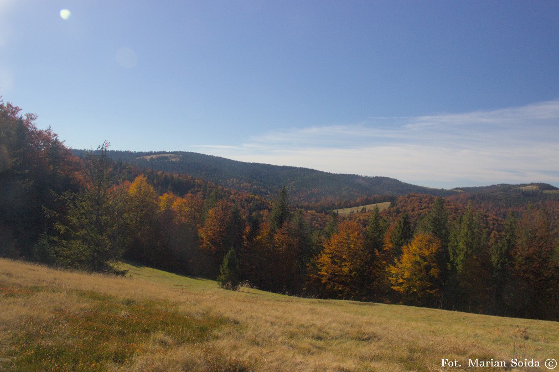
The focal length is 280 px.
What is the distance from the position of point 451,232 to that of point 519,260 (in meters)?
8.66

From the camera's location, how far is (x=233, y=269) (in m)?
33.9

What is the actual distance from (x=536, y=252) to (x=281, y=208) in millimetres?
37668

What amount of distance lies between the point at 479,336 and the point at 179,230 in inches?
1910

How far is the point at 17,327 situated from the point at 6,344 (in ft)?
3.45

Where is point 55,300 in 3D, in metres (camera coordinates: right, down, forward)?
(-7.50, 3.84, 9.36)

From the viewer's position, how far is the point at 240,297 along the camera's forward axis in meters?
19.6

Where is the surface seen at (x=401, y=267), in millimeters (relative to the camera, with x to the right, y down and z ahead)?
(17164, 11496, 39278)

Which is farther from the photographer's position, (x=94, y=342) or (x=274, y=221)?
(x=274, y=221)

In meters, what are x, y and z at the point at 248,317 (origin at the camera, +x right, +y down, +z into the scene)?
(-1.28, 5.49, 11.67)

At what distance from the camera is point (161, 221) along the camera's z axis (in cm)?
5302

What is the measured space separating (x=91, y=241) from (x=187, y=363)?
22.2m

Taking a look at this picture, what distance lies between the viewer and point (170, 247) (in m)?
51.8

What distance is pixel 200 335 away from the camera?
332 inches

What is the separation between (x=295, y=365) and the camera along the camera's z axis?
673 centimetres

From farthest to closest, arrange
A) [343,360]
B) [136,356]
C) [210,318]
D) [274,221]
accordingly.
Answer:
[274,221], [210,318], [343,360], [136,356]

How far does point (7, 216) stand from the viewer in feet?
107

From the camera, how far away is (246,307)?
47.2ft

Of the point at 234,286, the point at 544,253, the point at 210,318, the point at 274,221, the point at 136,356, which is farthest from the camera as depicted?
the point at 274,221

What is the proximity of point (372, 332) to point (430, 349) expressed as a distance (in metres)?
2.34

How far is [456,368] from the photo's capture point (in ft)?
26.4

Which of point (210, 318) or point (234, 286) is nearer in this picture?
point (210, 318)

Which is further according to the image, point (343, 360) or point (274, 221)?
point (274, 221)
